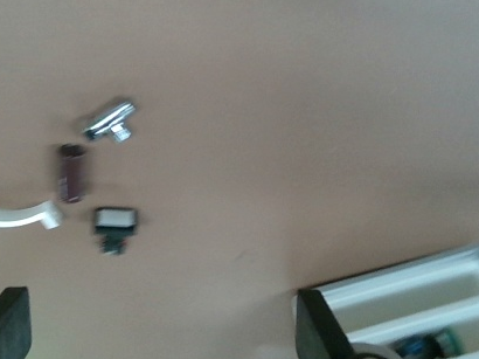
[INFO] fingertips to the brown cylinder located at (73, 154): 13.6in.
